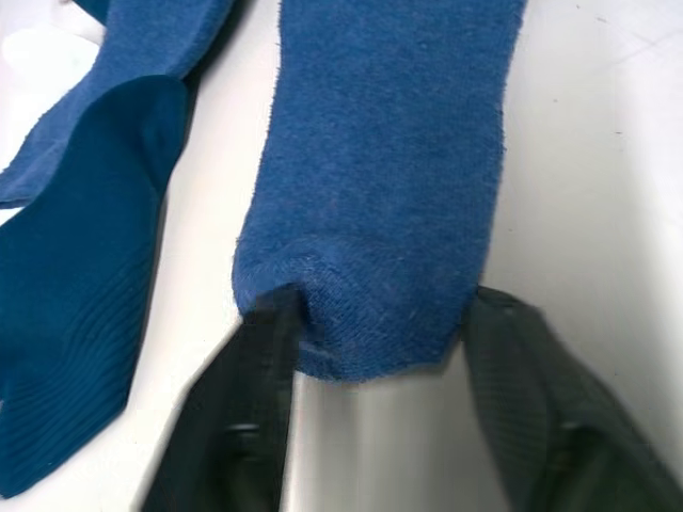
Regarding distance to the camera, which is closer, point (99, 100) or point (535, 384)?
point (535, 384)

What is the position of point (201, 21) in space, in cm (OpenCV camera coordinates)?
(-5.8, -9.7, 17.3)

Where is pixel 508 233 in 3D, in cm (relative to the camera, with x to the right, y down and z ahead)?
(3.8, -0.5, 9.5)

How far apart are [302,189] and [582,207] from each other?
6.5 cm

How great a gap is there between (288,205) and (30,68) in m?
0.23

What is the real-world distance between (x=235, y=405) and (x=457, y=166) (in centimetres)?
7.0

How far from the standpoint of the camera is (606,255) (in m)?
0.09

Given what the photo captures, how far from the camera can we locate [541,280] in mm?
91

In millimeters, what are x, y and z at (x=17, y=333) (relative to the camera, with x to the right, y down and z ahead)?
(-118, 29, 153)

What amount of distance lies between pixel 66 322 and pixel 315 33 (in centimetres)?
13.0

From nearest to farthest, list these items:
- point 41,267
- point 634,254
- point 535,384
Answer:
1. point 535,384
2. point 634,254
3. point 41,267

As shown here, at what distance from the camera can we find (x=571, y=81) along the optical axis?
0.330ft

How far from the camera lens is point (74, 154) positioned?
15.4 centimetres

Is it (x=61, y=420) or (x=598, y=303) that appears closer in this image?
(x=598, y=303)

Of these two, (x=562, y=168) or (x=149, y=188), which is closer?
(x=562, y=168)

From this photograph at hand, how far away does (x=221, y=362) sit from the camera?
7.1 centimetres

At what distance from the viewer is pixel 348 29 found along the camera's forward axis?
11.7 cm

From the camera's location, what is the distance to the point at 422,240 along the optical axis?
9.4 cm

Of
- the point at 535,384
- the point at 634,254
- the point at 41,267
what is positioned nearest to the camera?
the point at 535,384

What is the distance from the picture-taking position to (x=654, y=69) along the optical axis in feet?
0.31

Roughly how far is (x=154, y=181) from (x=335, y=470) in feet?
0.42

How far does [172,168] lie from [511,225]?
13.7cm

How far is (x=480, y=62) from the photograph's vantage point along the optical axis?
0.10 meters
